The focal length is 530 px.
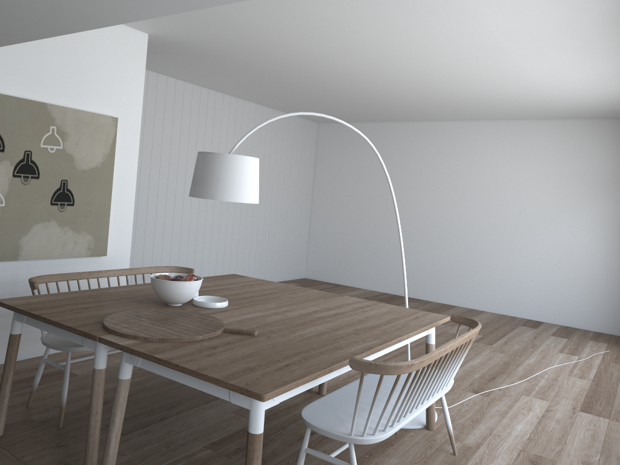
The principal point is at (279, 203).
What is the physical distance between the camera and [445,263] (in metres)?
8.31

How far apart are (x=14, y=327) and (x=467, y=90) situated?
5259mm

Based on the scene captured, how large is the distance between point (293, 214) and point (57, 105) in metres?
5.58

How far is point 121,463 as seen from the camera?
277cm

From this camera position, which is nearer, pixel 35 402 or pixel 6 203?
pixel 35 402

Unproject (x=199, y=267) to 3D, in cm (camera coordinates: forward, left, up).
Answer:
(750, 111, -90)

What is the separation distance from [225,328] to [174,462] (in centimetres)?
82

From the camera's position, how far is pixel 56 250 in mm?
4302

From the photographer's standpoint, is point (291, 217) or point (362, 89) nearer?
point (362, 89)

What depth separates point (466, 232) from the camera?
814 centimetres

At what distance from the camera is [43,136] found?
4.14 metres

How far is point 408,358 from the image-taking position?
12.5 feet

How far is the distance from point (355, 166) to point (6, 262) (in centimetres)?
633

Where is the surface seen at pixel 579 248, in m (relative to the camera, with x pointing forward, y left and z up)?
(7.26, -4.08, -0.61)

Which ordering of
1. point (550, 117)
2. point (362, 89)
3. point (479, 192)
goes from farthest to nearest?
point (479, 192) > point (550, 117) > point (362, 89)

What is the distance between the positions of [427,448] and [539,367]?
253 centimetres

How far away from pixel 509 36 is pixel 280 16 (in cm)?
181

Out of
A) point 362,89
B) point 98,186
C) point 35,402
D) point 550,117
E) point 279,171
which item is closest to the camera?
point 35,402

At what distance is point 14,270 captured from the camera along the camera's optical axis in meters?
4.10

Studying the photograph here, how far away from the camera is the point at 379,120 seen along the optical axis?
8.93m

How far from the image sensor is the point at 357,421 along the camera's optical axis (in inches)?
95.4

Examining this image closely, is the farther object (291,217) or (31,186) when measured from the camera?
(291,217)

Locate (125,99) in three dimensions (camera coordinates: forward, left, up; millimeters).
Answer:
(4808, 1383, 937)
